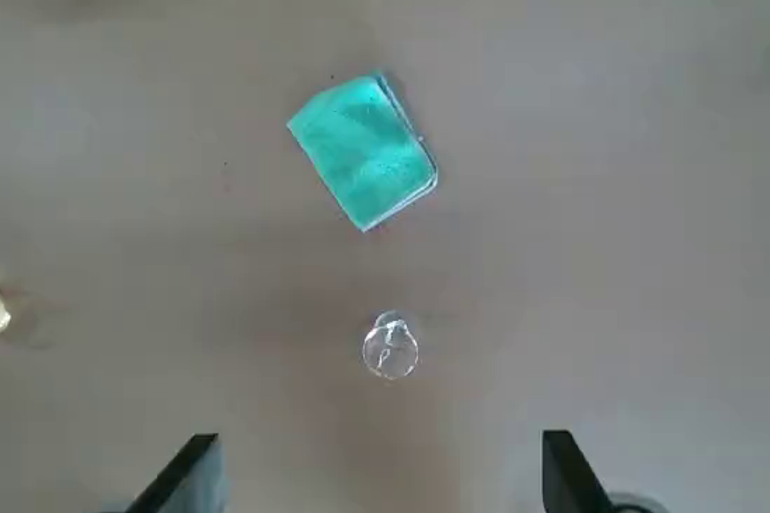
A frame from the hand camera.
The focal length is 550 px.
Could a parallel gripper set to 200 millimeters close around the green cloth?
yes
